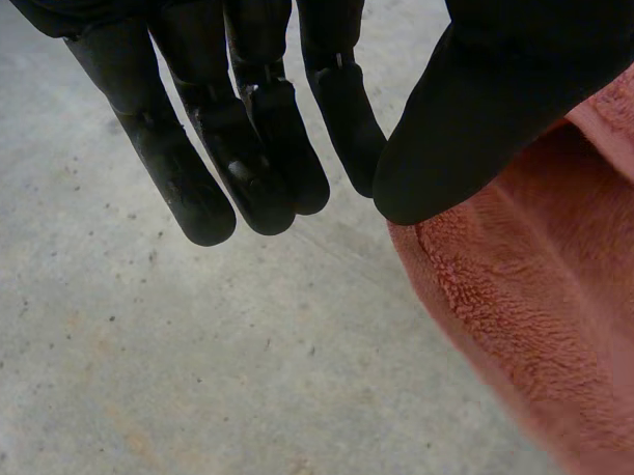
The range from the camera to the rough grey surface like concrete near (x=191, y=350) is 53.5 cm.
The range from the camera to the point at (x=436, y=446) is 45.5 cm.
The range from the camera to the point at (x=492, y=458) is 44.4 cm.
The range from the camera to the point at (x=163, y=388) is 51.7 cm.
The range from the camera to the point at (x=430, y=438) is 46.0 cm.
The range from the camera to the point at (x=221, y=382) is 51.2 cm.
